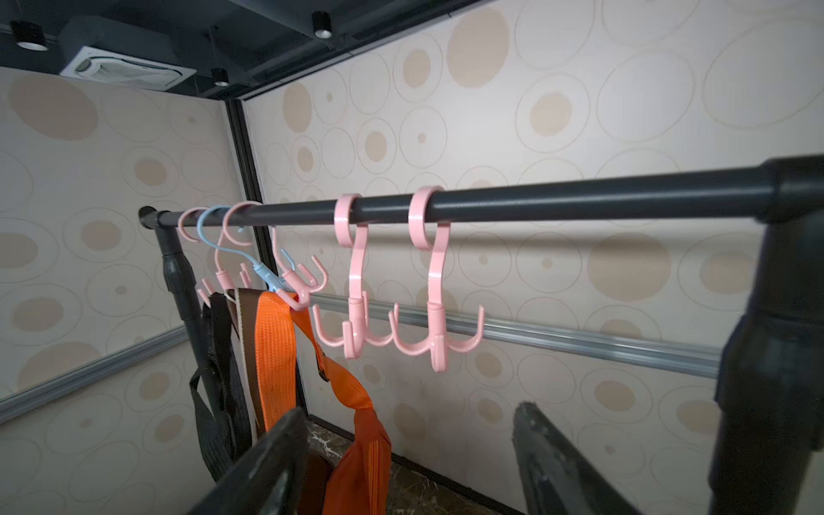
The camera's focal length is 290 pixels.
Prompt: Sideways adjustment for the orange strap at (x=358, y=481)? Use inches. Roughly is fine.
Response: About 3 inches left.

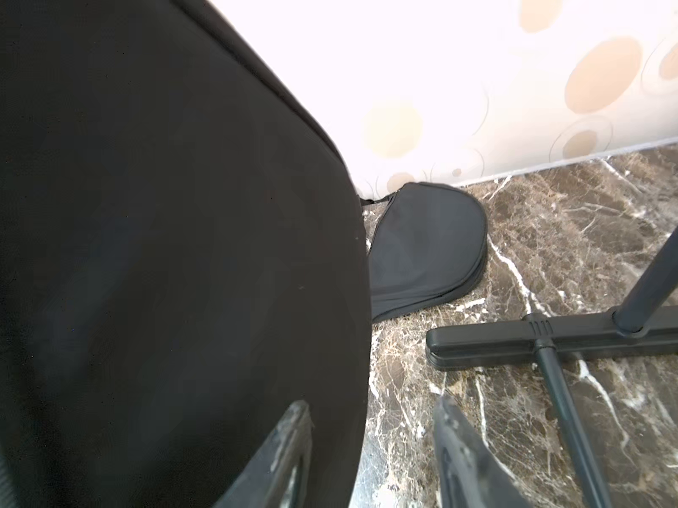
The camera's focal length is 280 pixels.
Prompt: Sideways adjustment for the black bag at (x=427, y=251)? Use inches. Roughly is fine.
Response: About 3 inches right.

